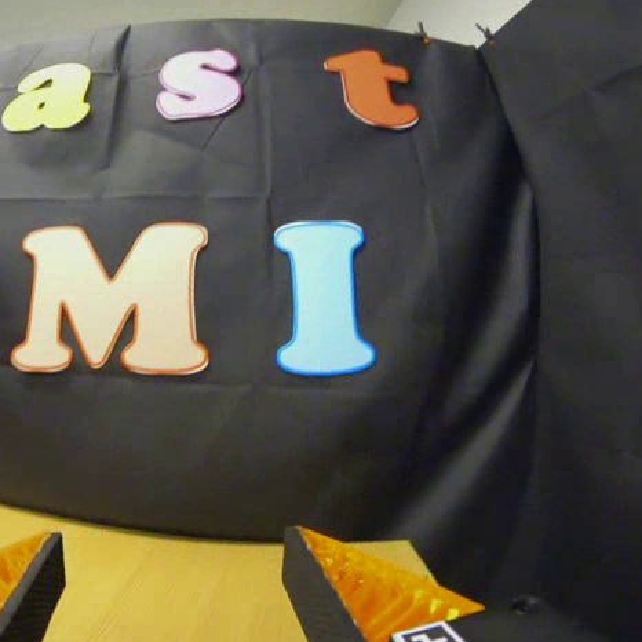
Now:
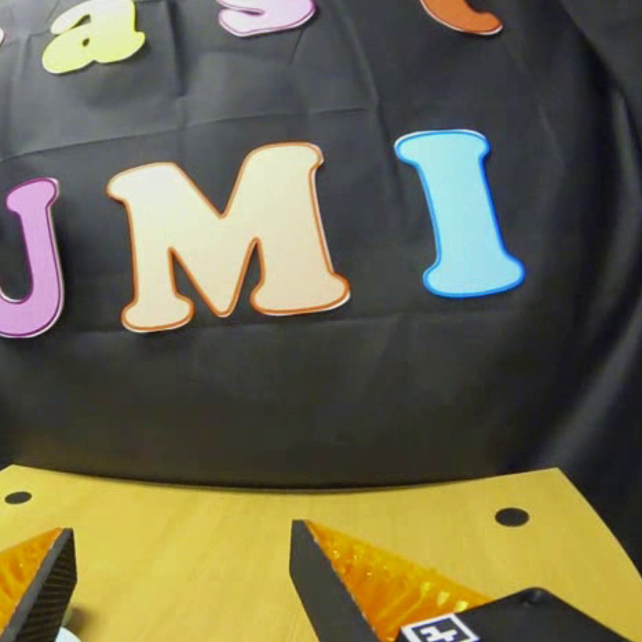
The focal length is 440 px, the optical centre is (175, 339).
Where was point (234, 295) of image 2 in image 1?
[108, 350]
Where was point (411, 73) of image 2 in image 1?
[309, 166]
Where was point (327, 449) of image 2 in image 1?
[171, 498]
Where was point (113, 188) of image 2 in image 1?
[27, 242]
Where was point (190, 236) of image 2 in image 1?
[81, 294]
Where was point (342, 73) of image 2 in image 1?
[245, 163]
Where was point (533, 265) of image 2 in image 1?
[386, 351]
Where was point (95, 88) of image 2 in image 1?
[37, 150]
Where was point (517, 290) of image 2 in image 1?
[365, 372]
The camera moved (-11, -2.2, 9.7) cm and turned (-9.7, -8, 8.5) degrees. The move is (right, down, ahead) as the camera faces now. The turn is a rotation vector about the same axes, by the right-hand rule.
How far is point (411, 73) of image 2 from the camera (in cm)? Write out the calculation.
Match in image 1: (309, 166)
Lens distortion: too large to triangulate
Depth: about 54.3 cm
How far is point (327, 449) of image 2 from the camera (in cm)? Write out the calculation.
Match in image 1: (171, 498)
Lens distortion: too large to triangulate
Depth: about 65.0 cm
